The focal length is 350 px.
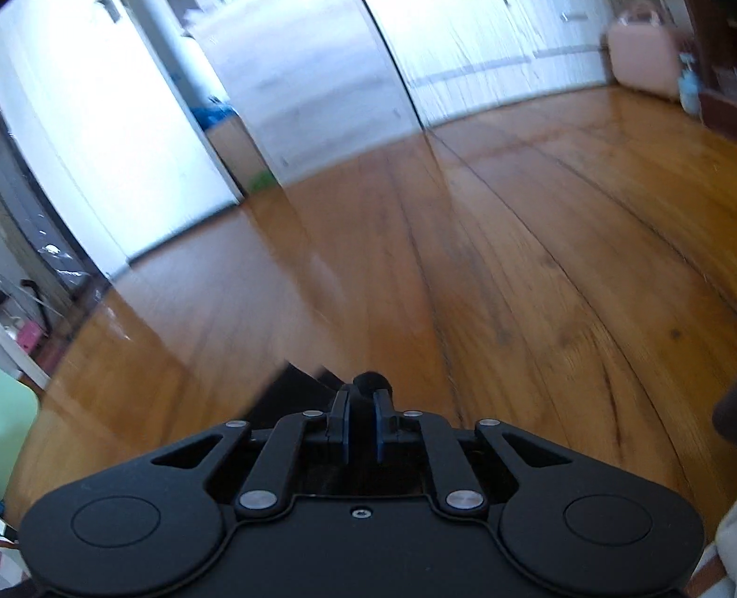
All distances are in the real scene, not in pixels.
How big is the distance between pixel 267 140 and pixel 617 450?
1.022 m

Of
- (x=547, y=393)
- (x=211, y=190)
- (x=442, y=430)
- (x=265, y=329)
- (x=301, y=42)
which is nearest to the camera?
(x=442, y=430)

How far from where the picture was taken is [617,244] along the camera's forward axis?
0.904 feet

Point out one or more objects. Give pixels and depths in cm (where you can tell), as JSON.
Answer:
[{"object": "black garment", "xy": [296, 393]}, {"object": "pink case", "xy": [643, 50]}, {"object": "wooden floor", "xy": [507, 275], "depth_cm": 30.8}]

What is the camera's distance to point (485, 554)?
4.1cm

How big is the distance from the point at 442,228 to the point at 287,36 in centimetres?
76.0

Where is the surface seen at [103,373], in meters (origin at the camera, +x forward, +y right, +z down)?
(0.531, -0.524, 0.137)

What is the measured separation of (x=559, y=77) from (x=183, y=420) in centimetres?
120.0

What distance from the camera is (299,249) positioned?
537 mm

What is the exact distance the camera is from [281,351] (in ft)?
1.161

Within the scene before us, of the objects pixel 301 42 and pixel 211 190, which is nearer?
pixel 301 42

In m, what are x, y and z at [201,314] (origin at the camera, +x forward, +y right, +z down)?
(0.513, -0.267, 0.021)

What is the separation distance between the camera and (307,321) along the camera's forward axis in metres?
0.376

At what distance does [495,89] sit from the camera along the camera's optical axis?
817 millimetres

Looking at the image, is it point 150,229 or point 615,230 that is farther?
point 150,229

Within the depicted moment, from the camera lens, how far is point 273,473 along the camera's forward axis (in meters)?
0.063

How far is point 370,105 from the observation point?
0.851 m

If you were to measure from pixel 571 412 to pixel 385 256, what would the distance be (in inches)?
11.24
